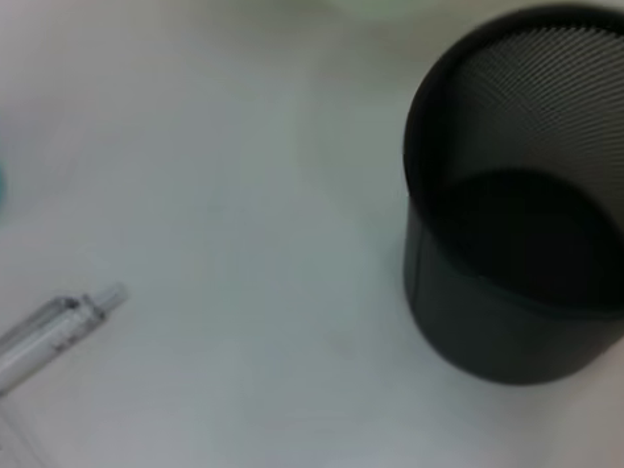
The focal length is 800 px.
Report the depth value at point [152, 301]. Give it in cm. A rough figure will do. It's 29 centimetres away.
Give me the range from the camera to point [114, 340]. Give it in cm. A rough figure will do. That's 28 centimetres.
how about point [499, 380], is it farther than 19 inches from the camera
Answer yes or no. No.
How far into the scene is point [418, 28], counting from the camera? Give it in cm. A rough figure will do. It's about 32 centimetres away.
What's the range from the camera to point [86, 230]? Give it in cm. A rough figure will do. Around 30 centimetres.
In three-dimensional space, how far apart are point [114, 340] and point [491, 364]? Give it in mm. My estimate is 131 millimetres.
